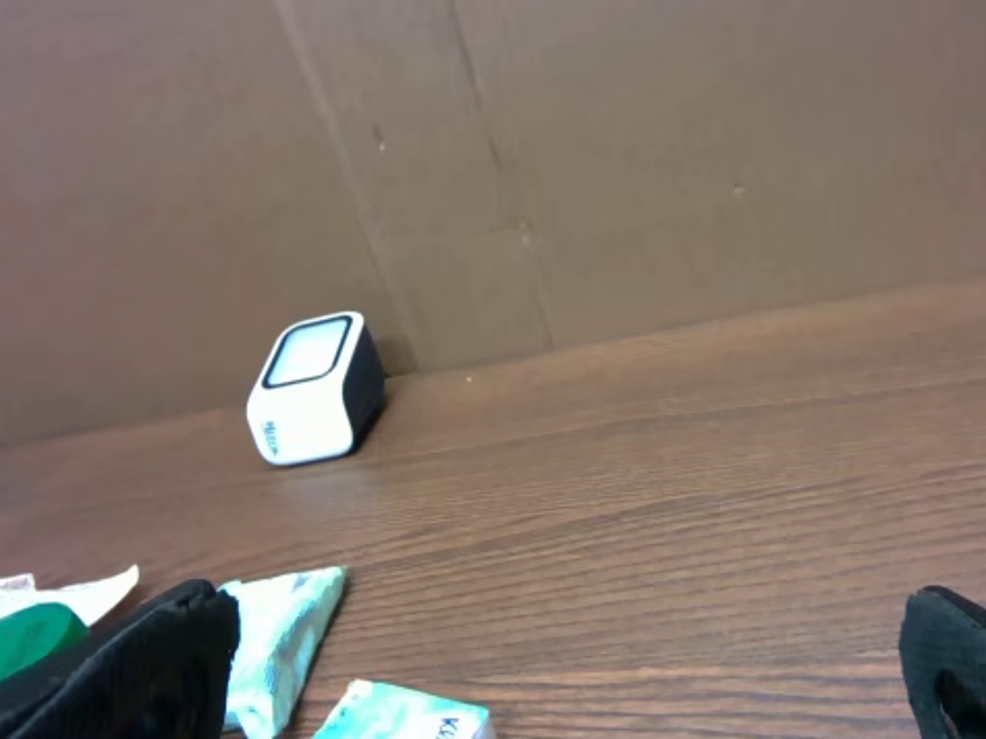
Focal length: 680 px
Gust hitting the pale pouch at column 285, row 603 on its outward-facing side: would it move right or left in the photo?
Right.
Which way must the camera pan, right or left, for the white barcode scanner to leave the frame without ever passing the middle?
Right.
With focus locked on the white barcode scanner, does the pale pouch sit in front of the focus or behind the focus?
In front of the focus.
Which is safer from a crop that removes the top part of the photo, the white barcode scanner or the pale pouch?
The pale pouch.
